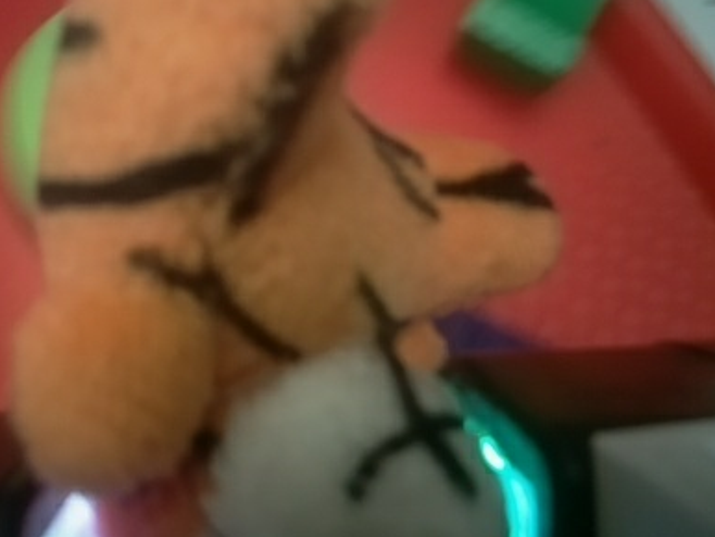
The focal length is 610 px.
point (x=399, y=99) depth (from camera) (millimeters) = 188
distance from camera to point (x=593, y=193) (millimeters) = 196
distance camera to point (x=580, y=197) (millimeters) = 195
